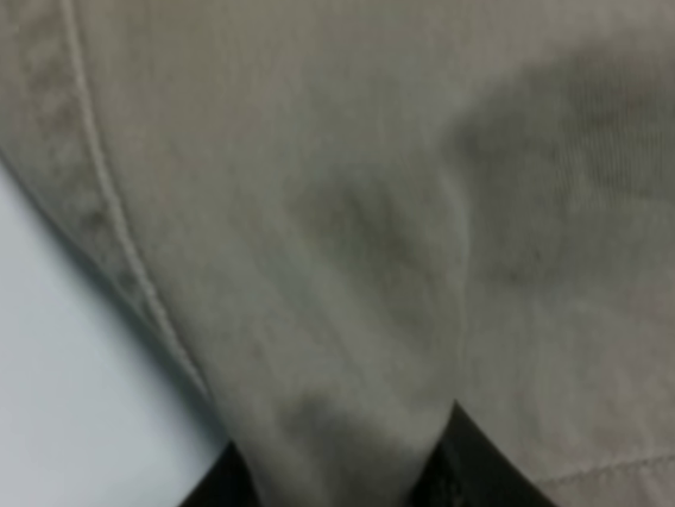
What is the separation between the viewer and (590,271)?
14.0 cm

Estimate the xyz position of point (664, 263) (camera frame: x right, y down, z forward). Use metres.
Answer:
(0.064, 0.002, 0.143)

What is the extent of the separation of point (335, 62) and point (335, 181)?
0.83 inches

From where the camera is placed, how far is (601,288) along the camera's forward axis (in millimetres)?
141

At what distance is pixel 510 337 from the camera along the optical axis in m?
0.138

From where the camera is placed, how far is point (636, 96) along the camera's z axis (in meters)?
0.137

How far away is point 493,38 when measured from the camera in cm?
13.2

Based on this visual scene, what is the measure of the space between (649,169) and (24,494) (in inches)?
4.95

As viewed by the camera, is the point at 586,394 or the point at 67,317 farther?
the point at 586,394

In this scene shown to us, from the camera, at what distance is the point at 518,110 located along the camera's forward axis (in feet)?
0.439

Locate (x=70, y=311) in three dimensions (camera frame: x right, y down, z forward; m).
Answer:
(-0.044, 0.009, 0.116)

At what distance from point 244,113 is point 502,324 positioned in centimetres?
6.2

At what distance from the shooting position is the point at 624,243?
14.0cm

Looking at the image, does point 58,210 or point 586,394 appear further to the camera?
point 586,394

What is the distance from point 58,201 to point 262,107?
37mm

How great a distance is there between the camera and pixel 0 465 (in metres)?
0.116

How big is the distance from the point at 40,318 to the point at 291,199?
0.046m

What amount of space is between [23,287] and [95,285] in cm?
1.1

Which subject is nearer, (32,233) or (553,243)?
(32,233)

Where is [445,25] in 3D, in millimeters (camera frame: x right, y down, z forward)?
(19, -41, 131)

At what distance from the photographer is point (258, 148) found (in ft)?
0.408
